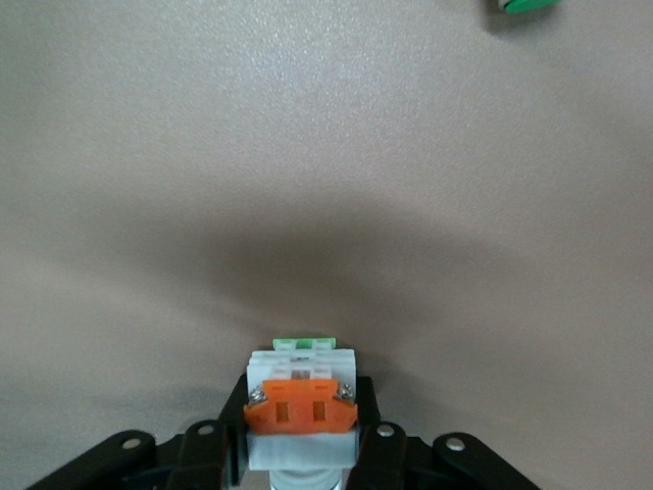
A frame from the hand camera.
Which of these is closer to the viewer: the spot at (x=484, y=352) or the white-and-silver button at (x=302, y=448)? the white-and-silver button at (x=302, y=448)
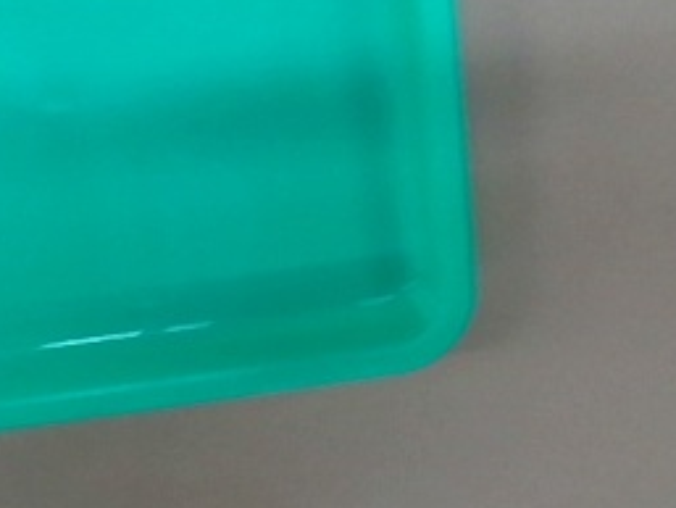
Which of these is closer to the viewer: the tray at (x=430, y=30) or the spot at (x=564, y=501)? the tray at (x=430, y=30)
